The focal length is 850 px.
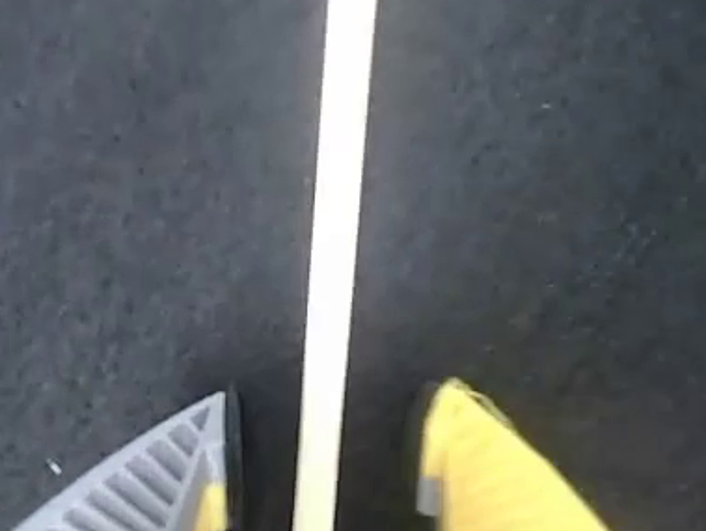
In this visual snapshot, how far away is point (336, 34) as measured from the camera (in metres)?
0.108

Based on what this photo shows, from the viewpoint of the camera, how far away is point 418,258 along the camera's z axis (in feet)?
0.385

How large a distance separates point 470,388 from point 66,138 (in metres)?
0.065

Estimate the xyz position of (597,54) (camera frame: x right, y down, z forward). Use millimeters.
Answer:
(32, -27, 115)

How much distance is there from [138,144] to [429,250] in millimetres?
41

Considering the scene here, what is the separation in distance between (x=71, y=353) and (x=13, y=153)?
2.7 cm

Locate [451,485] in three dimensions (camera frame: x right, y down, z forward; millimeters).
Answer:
(12, 27, 106)

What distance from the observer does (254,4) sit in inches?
4.13

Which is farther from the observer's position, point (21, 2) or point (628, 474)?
point (628, 474)

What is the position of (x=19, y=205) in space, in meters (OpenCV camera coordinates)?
(-0.042, -0.008, 0.105)

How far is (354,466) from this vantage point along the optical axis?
123mm

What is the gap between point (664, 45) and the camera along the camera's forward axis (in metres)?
0.117

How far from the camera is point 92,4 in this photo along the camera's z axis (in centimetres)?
10.1

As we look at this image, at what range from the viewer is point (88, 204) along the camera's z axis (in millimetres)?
106

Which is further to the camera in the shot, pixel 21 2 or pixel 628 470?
pixel 628 470

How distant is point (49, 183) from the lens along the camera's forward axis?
105 millimetres

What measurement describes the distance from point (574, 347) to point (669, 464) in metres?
0.025

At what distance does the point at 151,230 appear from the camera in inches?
4.28
